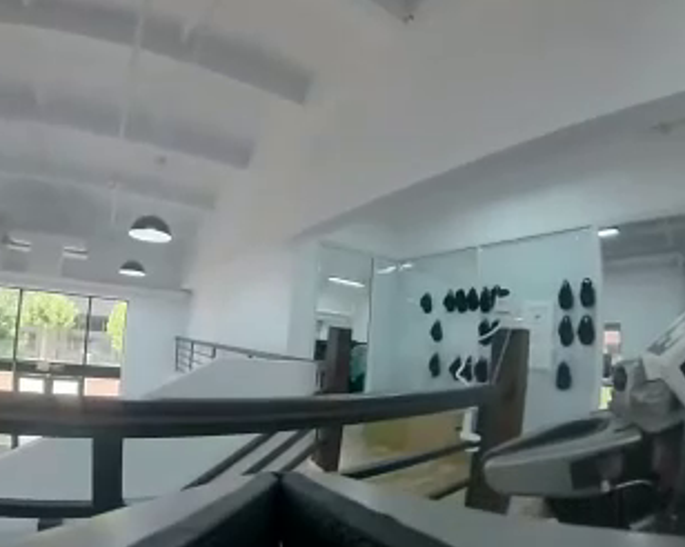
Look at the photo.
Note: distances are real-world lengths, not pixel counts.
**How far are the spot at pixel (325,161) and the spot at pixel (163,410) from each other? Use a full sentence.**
The real-world distance between the spot at pixel (325,161) and the spot at pixel (163,410) is approximately 9.1 feet.

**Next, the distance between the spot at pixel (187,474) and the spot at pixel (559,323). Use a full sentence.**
The Euclidean distance from the spot at pixel (187,474) to the spot at pixel (559,323) measures 11.4 feet.

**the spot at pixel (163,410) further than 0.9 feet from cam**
Yes.

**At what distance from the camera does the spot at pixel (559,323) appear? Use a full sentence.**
Seen from the camera, the spot at pixel (559,323) lies at a depth of 10.2 feet.

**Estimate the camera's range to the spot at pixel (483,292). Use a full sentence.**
Relative to the camera, the spot at pixel (483,292) sits at a depth of 12.4 feet.

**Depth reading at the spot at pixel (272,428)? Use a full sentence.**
In camera coordinates, the spot at pixel (272,428) has a depth of 2.4 feet.

